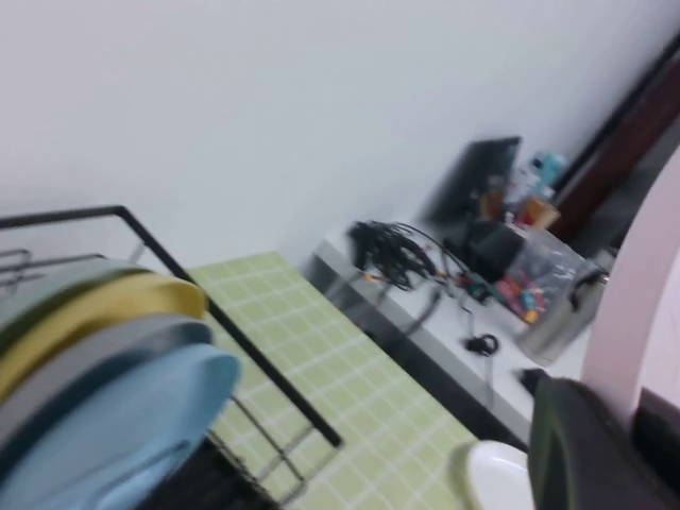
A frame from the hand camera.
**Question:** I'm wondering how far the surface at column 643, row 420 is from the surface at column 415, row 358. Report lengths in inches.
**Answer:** 36.6 inches.

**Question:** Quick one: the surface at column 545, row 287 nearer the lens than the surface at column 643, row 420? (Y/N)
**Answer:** N.

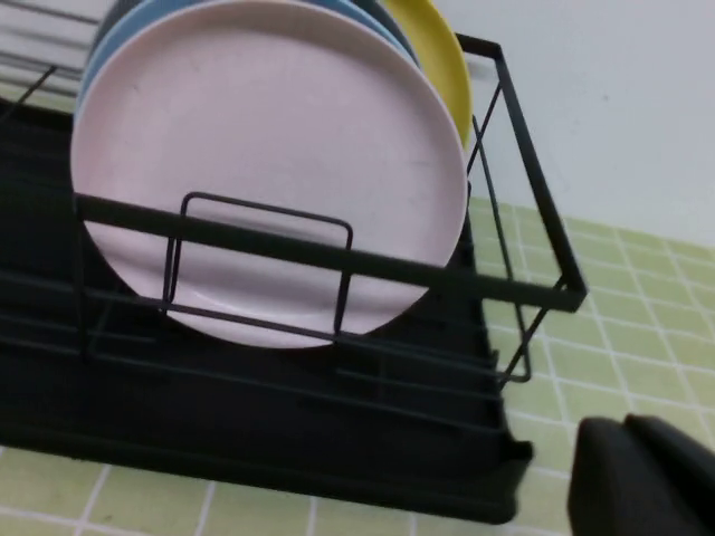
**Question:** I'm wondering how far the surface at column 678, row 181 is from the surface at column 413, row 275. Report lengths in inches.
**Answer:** 14.8 inches.

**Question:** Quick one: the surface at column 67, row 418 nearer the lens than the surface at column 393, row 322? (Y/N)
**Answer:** Y.

